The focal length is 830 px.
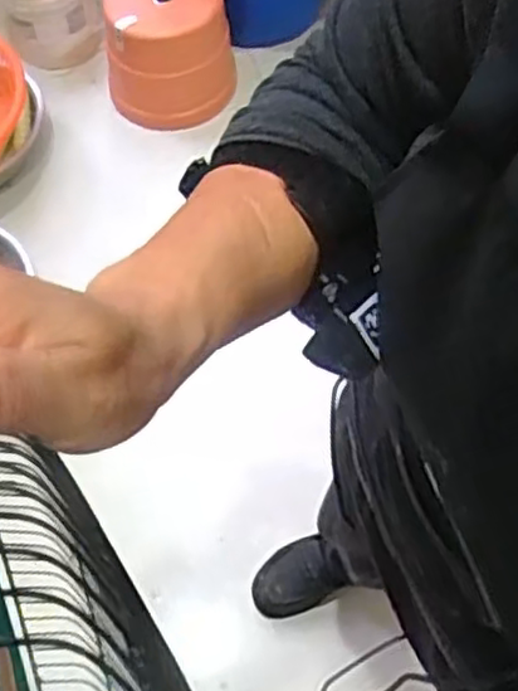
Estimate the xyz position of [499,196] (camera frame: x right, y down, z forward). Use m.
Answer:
(0.074, -0.046, 0.258)

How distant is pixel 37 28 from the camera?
1.850 m

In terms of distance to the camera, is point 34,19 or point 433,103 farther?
point 34,19

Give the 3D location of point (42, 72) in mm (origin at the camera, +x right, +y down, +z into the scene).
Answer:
(-528, -666, 1936)

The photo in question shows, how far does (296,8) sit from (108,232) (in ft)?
2.182

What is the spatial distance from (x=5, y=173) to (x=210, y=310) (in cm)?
161.3

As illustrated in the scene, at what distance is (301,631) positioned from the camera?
4.478ft

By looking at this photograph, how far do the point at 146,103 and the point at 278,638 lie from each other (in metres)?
1.147

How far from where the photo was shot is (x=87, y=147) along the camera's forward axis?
1.829m

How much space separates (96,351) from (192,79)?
1.697 meters

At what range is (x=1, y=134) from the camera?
1.662 metres

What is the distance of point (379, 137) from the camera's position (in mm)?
342

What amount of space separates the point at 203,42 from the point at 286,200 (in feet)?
5.079

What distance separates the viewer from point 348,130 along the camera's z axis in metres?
0.348

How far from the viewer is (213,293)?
287 millimetres

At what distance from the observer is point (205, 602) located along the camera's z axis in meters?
1.353

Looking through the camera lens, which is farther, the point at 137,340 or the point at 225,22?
the point at 225,22

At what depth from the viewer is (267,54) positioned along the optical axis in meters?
1.975

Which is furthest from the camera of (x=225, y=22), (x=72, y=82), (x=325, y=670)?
(x=72, y=82)

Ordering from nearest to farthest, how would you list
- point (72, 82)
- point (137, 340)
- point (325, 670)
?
point (137, 340)
point (325, 670)
point (72, 82)

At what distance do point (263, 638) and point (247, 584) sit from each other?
8.4 cm

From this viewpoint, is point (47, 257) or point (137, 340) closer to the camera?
point (137, 340)

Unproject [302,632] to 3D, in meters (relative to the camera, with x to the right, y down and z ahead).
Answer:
(0.066, 0.452, 1.364)
